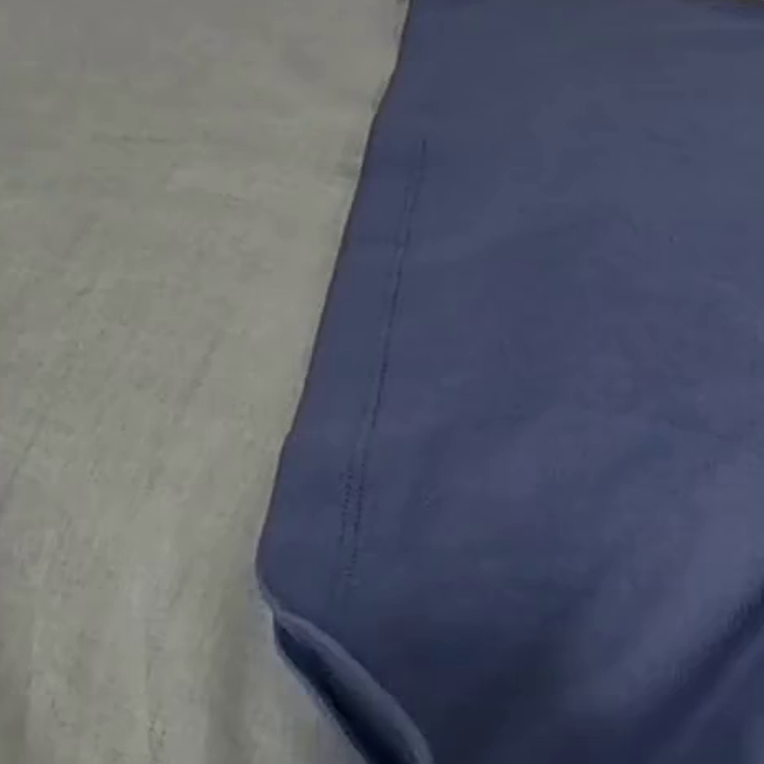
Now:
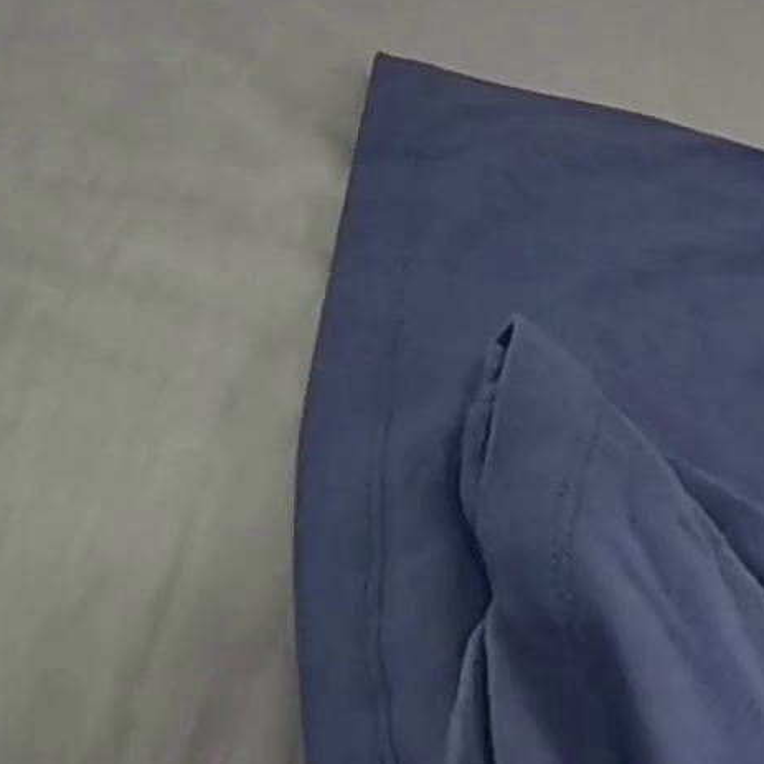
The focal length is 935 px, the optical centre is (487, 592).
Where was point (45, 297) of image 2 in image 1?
[113, 211]
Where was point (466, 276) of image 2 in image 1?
[448, 163]
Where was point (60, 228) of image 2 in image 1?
[125, 167]
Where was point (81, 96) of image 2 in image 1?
[140, 79]
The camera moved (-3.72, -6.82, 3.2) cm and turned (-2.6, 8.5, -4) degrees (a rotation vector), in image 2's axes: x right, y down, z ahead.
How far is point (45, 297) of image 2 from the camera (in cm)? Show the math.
In image 1: (113, 211)
Lens distortion: too large to triangulate
Estimated depth ≈ 20.8 cm
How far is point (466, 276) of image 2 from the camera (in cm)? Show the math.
In image 1: (448, 163)
Lens distortion: too large to triangulate
Estimated depth ≈ 23.5 cm
